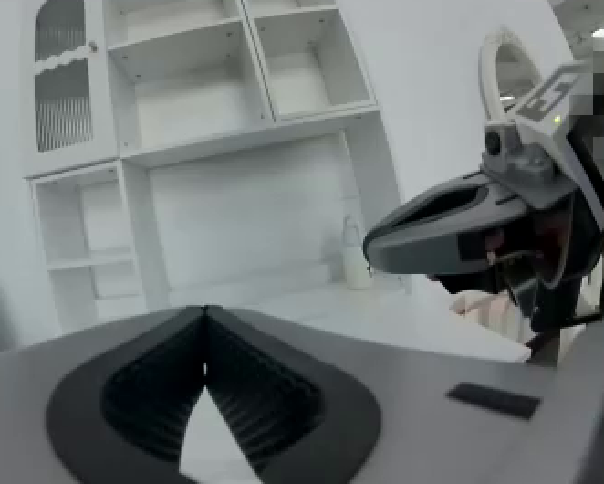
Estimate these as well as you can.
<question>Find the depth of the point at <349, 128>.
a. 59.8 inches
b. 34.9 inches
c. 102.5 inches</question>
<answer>b</answer>
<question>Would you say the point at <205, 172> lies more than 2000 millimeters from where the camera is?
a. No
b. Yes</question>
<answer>a</answer>
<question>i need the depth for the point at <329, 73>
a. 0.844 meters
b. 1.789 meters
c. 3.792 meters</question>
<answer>a</answer>
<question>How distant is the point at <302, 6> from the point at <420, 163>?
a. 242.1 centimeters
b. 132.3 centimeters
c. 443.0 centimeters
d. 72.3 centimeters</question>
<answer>d</answer>
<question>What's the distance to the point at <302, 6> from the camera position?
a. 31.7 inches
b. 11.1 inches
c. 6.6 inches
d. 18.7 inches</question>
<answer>a</answer>
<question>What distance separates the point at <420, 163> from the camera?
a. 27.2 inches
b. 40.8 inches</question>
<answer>b</answer>
